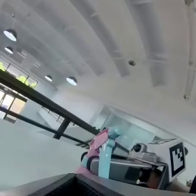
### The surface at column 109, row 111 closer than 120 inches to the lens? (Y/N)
N

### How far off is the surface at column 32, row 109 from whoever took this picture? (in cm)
It's roughly 567.8 centimeters from the lens.

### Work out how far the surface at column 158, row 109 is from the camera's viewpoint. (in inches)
The surface at column 158, row 109 sits about 152.8 inches away.

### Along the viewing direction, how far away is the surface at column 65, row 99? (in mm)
Roughly 6298 millimeters from the viewpoint.

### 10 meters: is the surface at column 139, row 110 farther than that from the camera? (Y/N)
N

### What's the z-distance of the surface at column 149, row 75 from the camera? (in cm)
About 408.5 centimeters.

